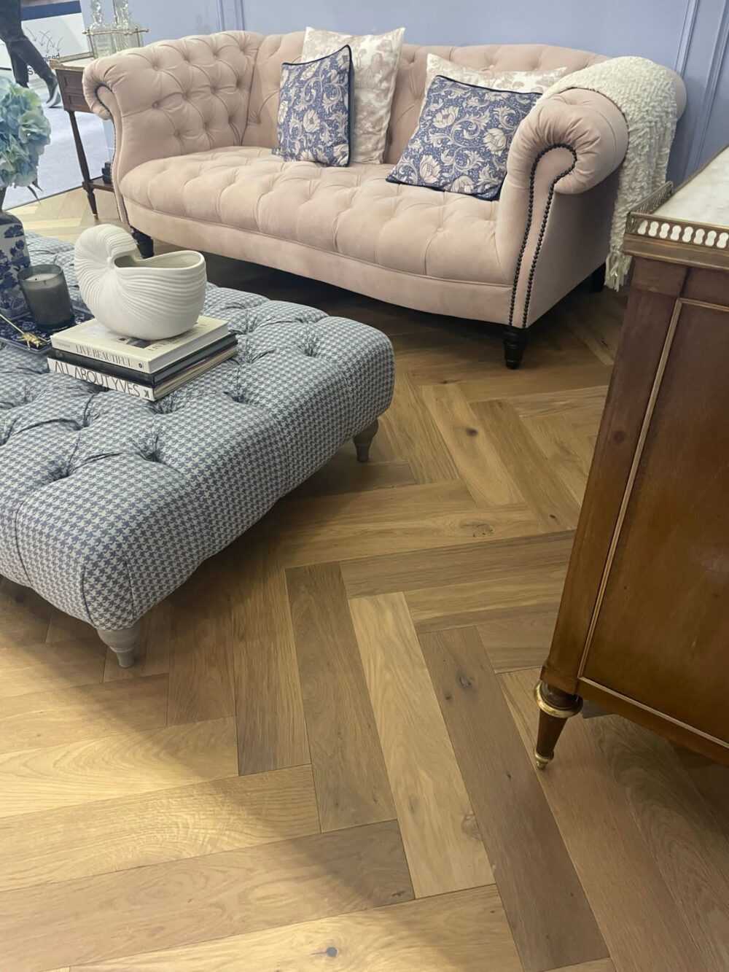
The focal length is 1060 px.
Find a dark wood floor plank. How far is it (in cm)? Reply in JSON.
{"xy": [337, 702], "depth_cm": 205.6}
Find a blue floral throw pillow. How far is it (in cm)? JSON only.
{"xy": [463, 139], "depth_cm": 318.5}
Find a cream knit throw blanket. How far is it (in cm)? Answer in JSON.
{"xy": [643, 135], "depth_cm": 277.4}
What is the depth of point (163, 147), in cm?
360.5
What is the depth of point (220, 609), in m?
2.237
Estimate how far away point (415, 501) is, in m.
2.525
